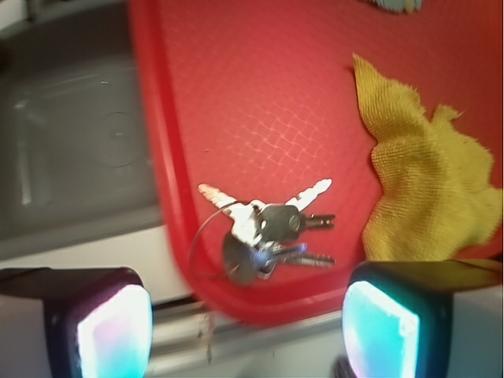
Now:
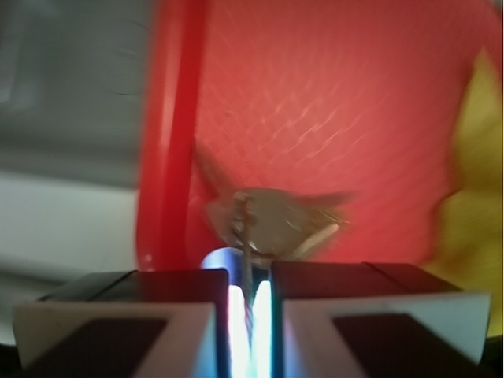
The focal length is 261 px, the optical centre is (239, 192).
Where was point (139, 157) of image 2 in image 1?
[157, 202]
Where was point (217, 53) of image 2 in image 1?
[185, 115]
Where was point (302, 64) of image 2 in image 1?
[243, 102]
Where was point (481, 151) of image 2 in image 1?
[380, 110]
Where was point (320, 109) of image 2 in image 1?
[266, 126]
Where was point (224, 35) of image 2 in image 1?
[185, 102]
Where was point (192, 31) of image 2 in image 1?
[164, 107]
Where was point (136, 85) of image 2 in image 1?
[138, 155]
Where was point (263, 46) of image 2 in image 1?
[213, 100]
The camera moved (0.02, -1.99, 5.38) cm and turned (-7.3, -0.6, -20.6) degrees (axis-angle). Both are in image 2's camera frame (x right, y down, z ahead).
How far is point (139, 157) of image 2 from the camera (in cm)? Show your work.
Match in image 1: (157, 202)
Lens distortion: small
Without the rotation = (157, 202) rotated by (7.3, 0.6, 20.6) degrees = (167, 140)
Parallax in x = 167 - 139 = 28 px
Pixels from centre = 167 - 239 = -72 px
Depth = (focal length · move right - pixels from centre · move ahead) / parallax = (261 · 0.02 - (-72) · 5.38) / 28 = (5.22 - (-387.36)) / 28 = 392.58 / 28 = 14.0 cm
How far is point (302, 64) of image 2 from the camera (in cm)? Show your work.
Match in image 1: (243, 102)
Lens distortion: small
Without the rotation = (243, 102) rotated by (7.3, 0.6, 20.6) degrees = (285, 72)
Parallax in x = 285 - 302 = -17 px
Pixels from centre = 285 - 239 = 46 px
Depth = (focal length · move right - pixels from centre · move ahead) / parallax = (261 · 0.02 - 46 · 5.38) / (-17) = (5.22 - 247.48) / (-17) = -242.26 / (-17) = 14.3 cm
